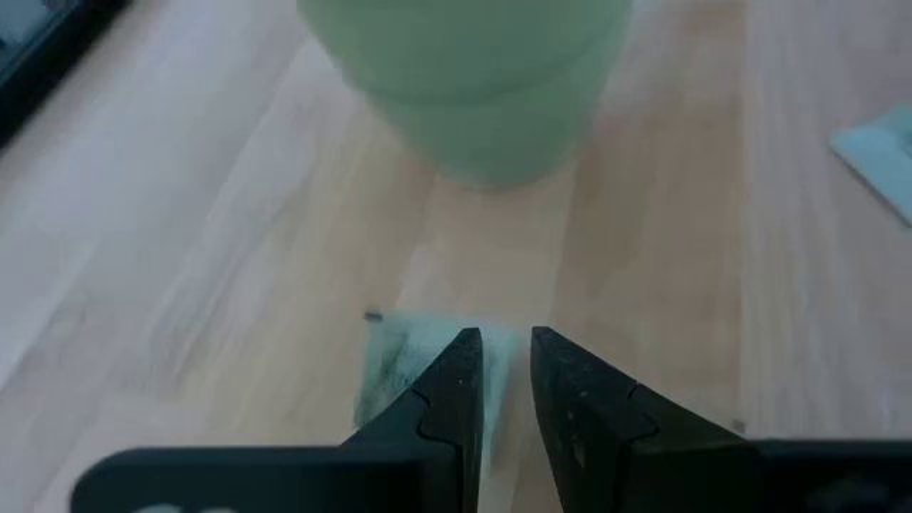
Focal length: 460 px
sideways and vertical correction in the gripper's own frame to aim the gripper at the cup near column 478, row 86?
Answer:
6 millimetres left, 57 millimetres up
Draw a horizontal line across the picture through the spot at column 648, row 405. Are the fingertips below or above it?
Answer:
above
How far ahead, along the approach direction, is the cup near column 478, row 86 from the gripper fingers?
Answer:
14 millimetres
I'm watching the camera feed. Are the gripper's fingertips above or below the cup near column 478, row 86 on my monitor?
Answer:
below
